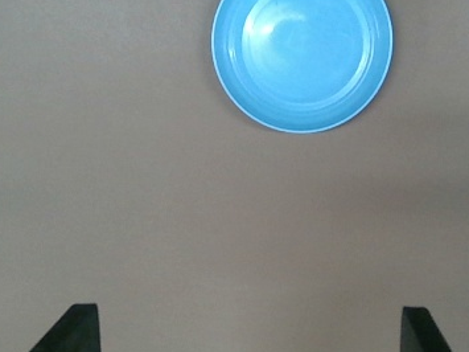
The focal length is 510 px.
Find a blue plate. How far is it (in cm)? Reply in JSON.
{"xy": [301, 24], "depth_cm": 58.0}
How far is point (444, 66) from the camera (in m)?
0.590
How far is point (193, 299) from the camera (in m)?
0.647
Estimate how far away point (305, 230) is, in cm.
62.7
